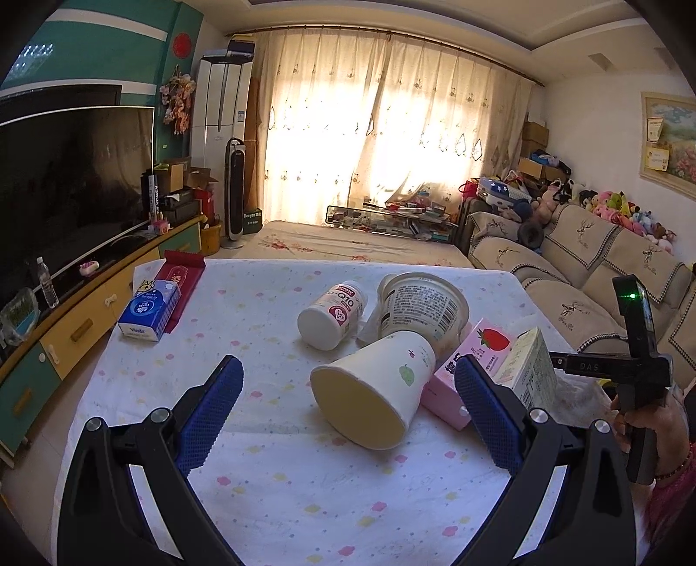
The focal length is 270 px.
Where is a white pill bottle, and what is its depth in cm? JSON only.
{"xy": [332, 315], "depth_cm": 24.6}
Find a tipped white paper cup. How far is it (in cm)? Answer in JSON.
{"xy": [374, 387], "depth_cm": 15.4}
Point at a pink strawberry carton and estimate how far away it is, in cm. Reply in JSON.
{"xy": [447, 394], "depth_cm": 19.0}
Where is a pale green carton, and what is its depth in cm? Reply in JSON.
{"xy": [528, 370], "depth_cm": 17.4}
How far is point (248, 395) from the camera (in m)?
0.20
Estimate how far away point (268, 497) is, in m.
0.13
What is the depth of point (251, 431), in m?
0.17
